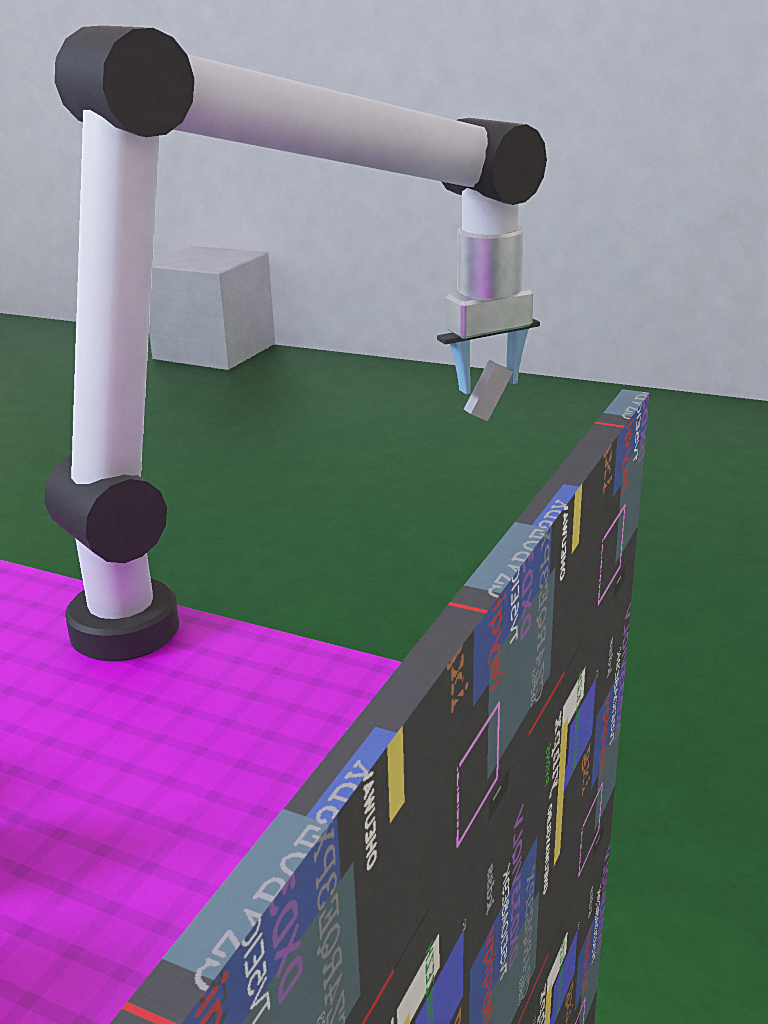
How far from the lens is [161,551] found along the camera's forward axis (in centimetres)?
254.6

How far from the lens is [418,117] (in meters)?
1.04

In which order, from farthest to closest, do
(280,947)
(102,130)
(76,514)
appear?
(76,514) → (102,130) → (280,947)

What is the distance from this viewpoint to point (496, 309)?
1195mm

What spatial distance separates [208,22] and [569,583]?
3.33 metres

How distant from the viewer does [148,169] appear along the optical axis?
0.88m

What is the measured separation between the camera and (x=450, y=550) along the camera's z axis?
2.51 m

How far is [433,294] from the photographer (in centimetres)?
358.7

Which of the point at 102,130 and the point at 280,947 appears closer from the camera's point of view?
the point at 280,947

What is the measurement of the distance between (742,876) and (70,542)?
1.69m

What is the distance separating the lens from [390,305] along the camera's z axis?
3.67 metres

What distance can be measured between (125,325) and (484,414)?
0.49 metres

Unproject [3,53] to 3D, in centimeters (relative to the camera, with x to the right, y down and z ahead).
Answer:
(-134.9, -162.5, 385.8)

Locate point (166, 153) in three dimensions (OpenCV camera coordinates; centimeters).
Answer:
(-75.3, -124.0, 376.5)

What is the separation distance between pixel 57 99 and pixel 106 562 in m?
3.36

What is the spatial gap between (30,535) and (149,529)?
1.78 metres

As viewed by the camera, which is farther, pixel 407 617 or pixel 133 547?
pixel 407 617

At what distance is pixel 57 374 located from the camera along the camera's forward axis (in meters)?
3.69

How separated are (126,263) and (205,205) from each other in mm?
3055

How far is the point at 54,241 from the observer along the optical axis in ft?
13.52

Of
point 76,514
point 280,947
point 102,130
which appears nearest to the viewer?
point 280,947

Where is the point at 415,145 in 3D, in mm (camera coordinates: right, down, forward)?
(30, -349, 1035)

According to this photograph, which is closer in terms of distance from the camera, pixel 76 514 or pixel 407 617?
pixel 76 514
